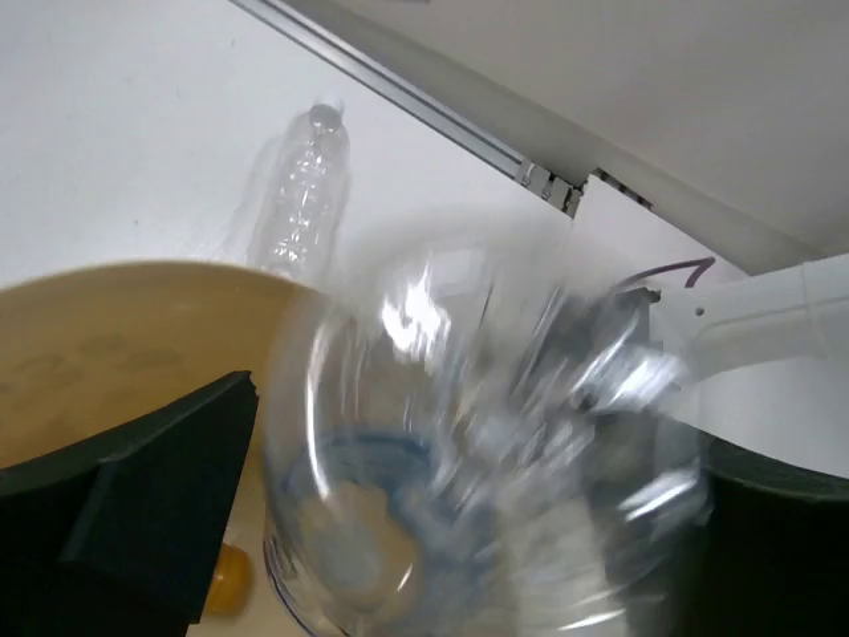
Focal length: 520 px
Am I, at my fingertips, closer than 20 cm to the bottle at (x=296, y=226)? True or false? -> false
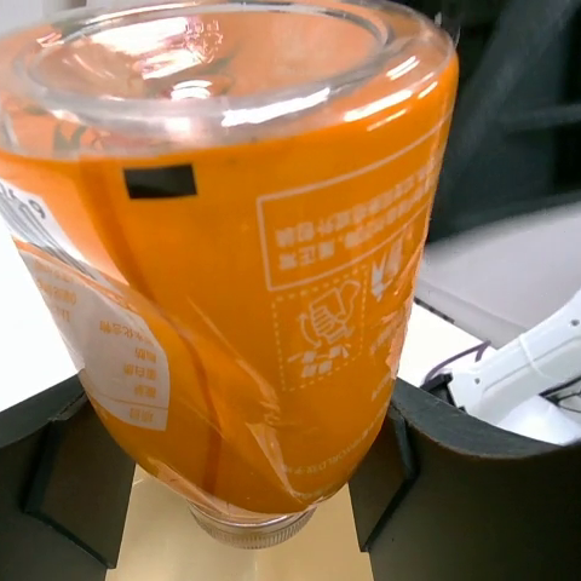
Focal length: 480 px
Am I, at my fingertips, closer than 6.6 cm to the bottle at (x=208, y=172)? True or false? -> false
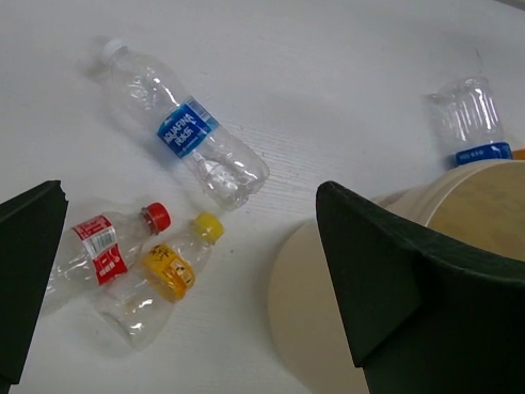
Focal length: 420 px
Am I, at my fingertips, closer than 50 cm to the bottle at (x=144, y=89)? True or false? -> true
